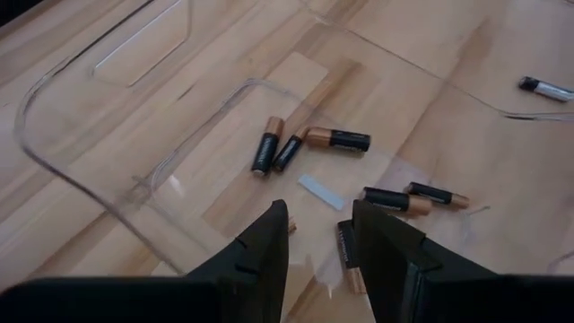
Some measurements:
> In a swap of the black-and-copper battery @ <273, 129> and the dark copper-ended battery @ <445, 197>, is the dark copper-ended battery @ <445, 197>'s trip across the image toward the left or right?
Left
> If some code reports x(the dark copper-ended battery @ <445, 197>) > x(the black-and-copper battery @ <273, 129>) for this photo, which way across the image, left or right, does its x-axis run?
Right
